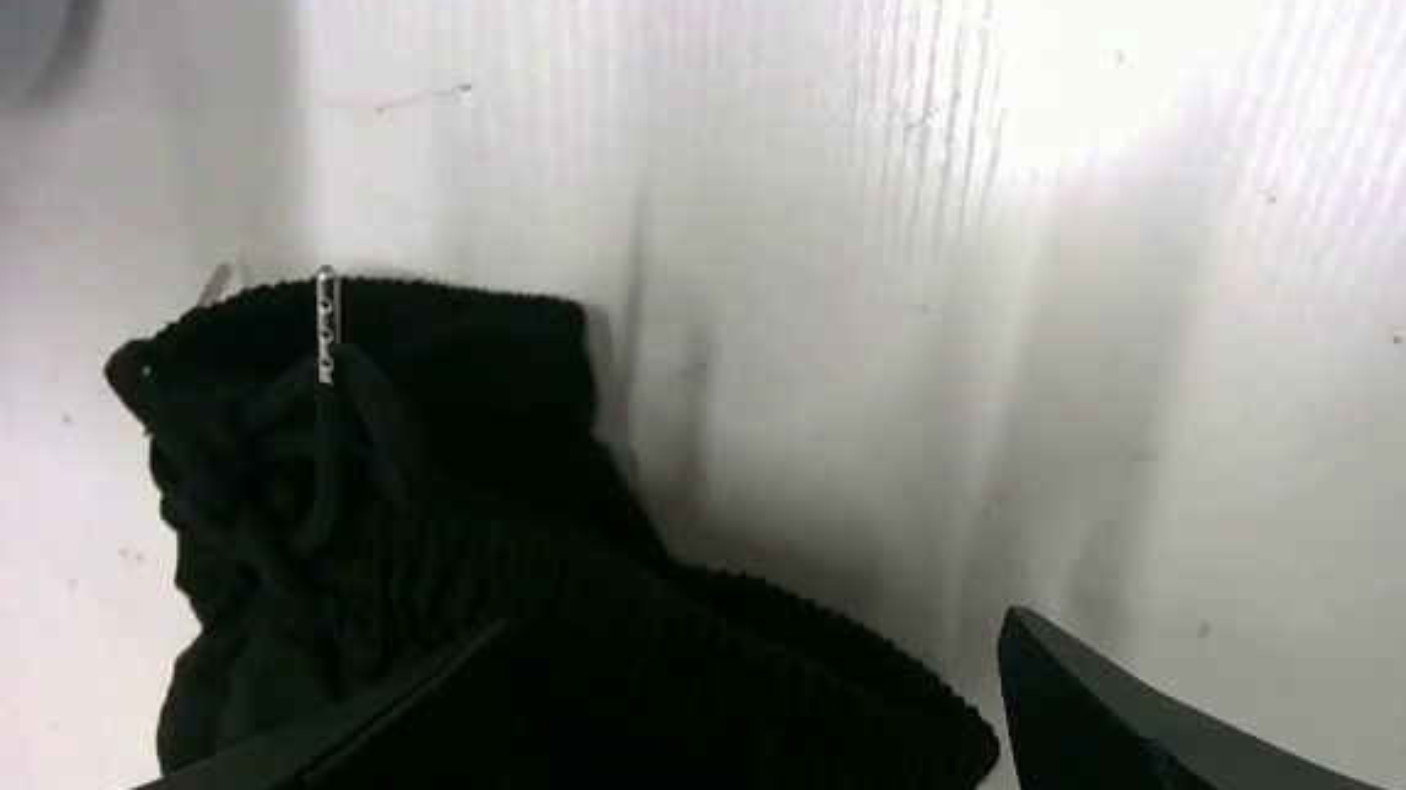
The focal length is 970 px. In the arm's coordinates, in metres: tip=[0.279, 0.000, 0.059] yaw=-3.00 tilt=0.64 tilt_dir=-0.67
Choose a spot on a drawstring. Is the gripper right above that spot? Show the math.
Drawstring: at (325, 379)
Spot straight below the gripper: (864, 530)
Error right in the picture ≈ -0.077 m
Error up in the picture ≈ 0.034 m
Picture right, in the arm's axes = (cos(yaw), sin(yaw)) = (cos(-3.00), sin(-3.00)) = (-0.990, -0.141)
Picture up, in the arm's axes = (-sin(yaw), cos(yaw)) = (0.141, -0.990)
Move = error right × picture right + error up × picture up = -0.077 × (-0.990, -0.141) + 0.034 × (0.141, -0.990) = (0.081, -0.023) m
Goal = tip + move = (0.279, 0.000) + (0.081, -0.023) = (0.360, -0.023) m
Distance to move = √(0.081² + (-0.023)²) = 0.084 m
Lined up (within 0.02 m)? 0.084 ≥ 0.02, so no
